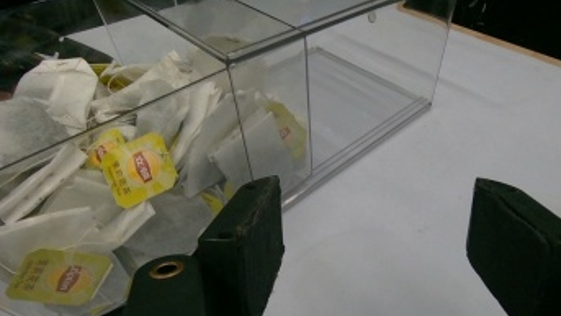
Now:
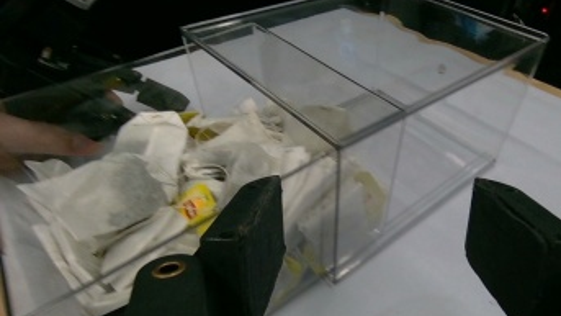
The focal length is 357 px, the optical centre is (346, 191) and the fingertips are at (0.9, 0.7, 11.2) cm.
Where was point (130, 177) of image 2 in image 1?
[27, 119]
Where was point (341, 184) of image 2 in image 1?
[243, 108]
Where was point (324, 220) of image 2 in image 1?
[237, 152]
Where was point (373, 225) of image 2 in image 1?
[299, 163]
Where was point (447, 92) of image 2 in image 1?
[342, 17]
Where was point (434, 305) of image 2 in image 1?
[364, 237]
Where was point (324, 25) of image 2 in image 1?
out of view
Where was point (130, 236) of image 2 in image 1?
[30, 177]
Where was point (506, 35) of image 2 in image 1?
out of view
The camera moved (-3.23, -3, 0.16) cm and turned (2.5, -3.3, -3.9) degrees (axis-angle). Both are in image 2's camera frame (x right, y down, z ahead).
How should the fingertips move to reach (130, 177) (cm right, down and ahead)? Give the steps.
In image 1: (27, 119)
Lens distortion: small
Corrected for the turn = (27, 119) rotated by (-2.5, 3.3, 3.9) degrees = (69, 118)
Shift in x = 69 - 130 = -61 px
Pixels from centre = 69 - 346 = -277 px
Depth = (focal length * move right - pixels from centre * move ahead) / shift = (357 * (-3.23) - (-277) * 0.16) / (-61) = (-1153.11 - (-44.32)) / (-61) = -1108.79 / (-61) = 18.2 cm
Right of the camera = (x - centre x) * depth / focal length = (130 - 346) * 18.2 / 357 = -11.0 cm
Down from the camera = (y - centre y) * depth / focal length = (177 - 191) * 18.2 / 357 = -0.7 cm
From the fingertips = (right, down, depth) - fingertips = (-11.0, -0.7, 18.2) - (0.9, 0.7, 11.2) = (-11.9, -1.4, 7.0) cm
Between the fingers? no
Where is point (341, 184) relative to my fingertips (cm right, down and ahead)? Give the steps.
In image 1: (243, 108)
Lens distortion: small
Corrected for the turn = (243, 108) rotated by (-2.5, 3.3, 3.9) degrees = (271, 119)
Shift in x = 271 - 341 = -70 px
Pixels from centre = 271 - 346 = -75 px
Depth = (focal length * move right - pixels from centre * move ahead) / shift = (357 * (-3.23) - (-75) * 0.16) / (-70) = (-1153.11 - (-12)) / (-70) = -1141.11 / (-70) = 16.3 cm
Right of the camera = (x - centre x) * depth / focal length = (341 - 346) * 16.3 / 357 = -0.2 cm
Down from the camera = (y - centre y) * depth / focal length = (184 - 191) * 16.3 / 357 = -0.3 cm
From the fingertips = (right, down, depth) - fingertips = (-0.2, -0.3, 16.3) - (0.9, 0.7, 11.2) = (-1.1, -1.0, 5.1) cm
Between the fingers? no
